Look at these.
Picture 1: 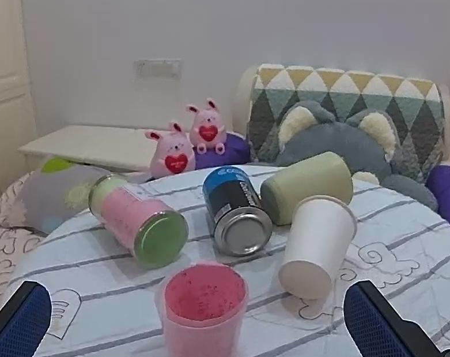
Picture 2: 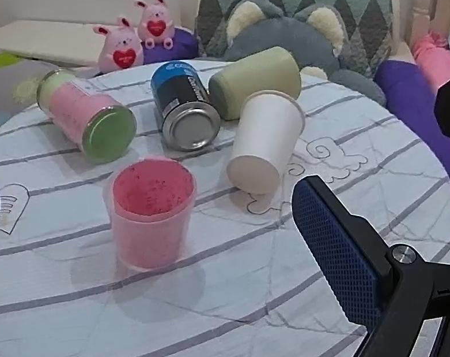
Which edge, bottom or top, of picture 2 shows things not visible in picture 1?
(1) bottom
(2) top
1

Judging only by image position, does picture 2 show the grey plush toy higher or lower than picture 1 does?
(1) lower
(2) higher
2

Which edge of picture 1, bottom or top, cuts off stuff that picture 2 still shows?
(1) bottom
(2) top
1

